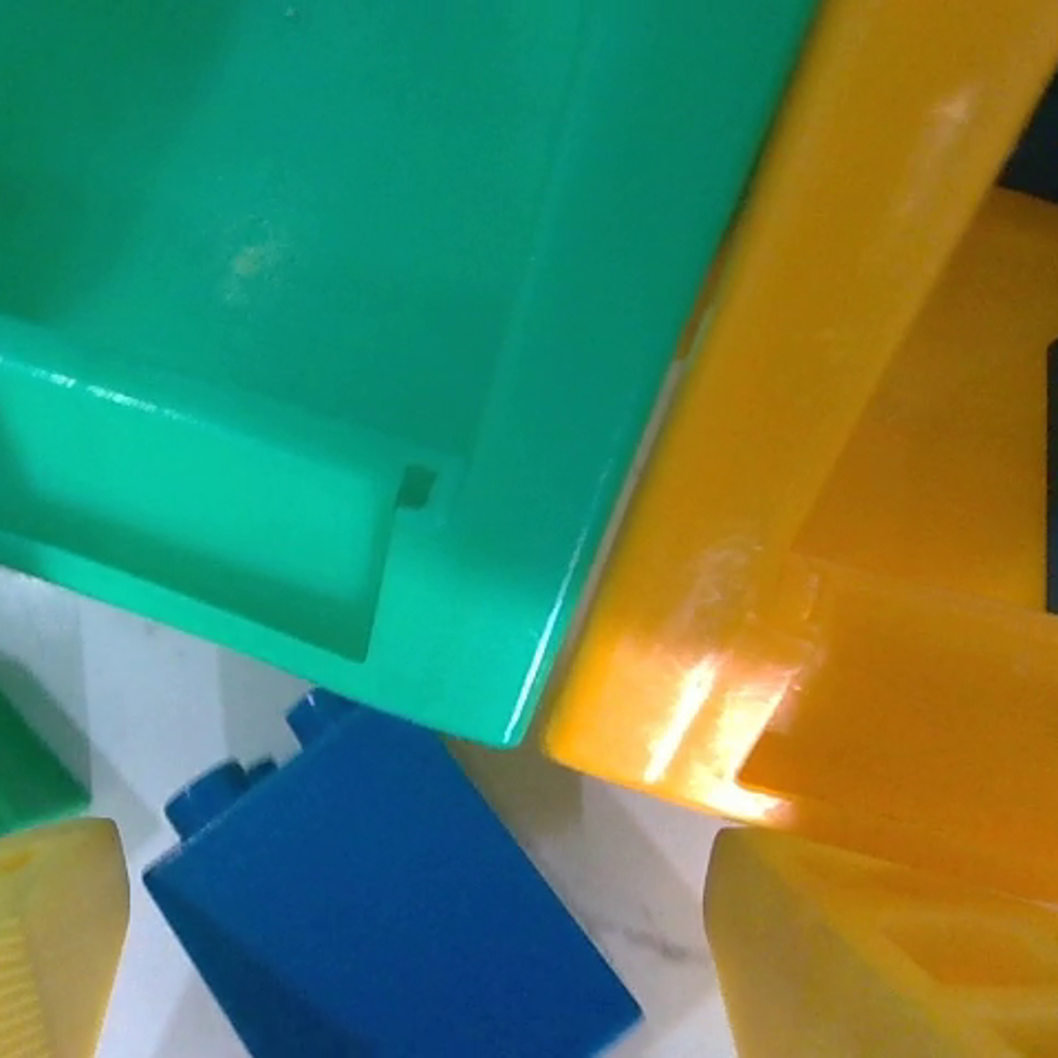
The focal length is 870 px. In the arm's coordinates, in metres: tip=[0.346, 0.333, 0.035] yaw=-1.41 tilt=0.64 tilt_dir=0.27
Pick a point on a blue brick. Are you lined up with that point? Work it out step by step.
Blue brick: at (355, 904)
Spot straight below the gripper: (417, 870)
Error right in the image ≈ -0.005 m
Error up in the image ≈ -0.001 m
Image right, in the arm's axes = (cos(yaw), sin(yaw)) = (cos(-1.41), sin(-1.41)) = (0.160, -0.987)
Image up, in the arm's axes = (-sin(yaw), cos(yaw)) = (0.987, 0.160)
Move = error right × image right + error up × image up = -0.005 × (0.160, -0.987) + (-0.001) × (0.987, 0.160) = (-0.002, 0.005) m
Target = tip + move = (0.346, 0.333) + (-0.002, 0.005) = (0.344, 0.338) m
Distance to move = √((-0.002)² + 0.005²) = 0.005 m
Lined up (within 0.02 m)? 0.005 < 0.02, so yes
